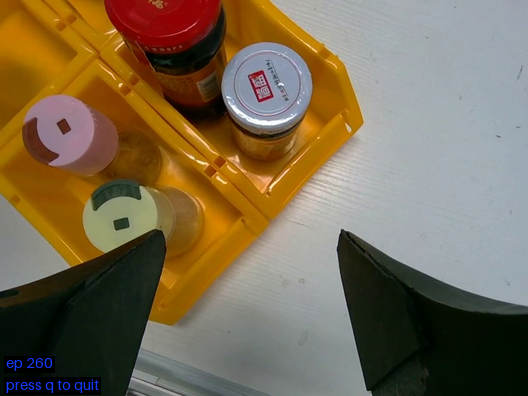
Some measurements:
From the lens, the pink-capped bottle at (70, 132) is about 202 mm away.
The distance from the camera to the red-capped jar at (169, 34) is 176 mm.
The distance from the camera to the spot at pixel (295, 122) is 218 mm.
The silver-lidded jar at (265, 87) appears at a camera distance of 215 mm.
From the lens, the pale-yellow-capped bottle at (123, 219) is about 197 mm away.
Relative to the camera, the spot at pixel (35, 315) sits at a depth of 67 mm.
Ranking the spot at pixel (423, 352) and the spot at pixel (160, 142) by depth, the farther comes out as the spot at pixel (160, 142).
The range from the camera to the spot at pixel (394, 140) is 310 mm.
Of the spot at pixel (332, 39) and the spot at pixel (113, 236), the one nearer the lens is the spot at pixel (113, 236).
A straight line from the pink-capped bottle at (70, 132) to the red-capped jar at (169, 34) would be 89 mm long.
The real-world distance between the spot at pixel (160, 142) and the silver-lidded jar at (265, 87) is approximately 137 mm.
